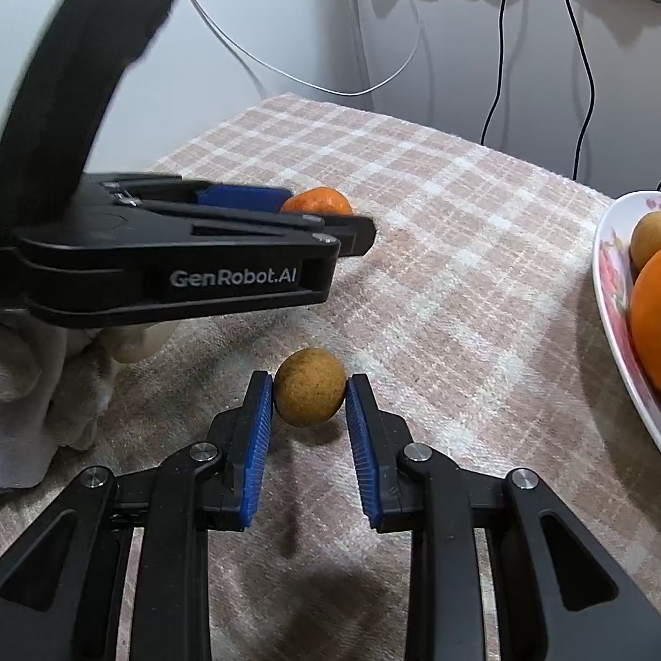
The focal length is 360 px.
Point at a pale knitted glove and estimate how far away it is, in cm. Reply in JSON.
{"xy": [25, 386], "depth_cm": 7.4}
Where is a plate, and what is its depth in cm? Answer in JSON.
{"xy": [612, 273], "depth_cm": 11.1}
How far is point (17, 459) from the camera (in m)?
0.099
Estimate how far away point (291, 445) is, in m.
0.128
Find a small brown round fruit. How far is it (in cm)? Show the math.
Location: (310, 381)
Endpoints: (303, 426), (315, 348)
Apparent size = √((315 − 303)² + (426 − 348)²) = 79 px
Actual size ≈ 2.7 cm
Distance = focal length × actual size / apparent size = 360 × 2.7 / 79 = 12.3 cm
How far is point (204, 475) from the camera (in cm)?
7.1
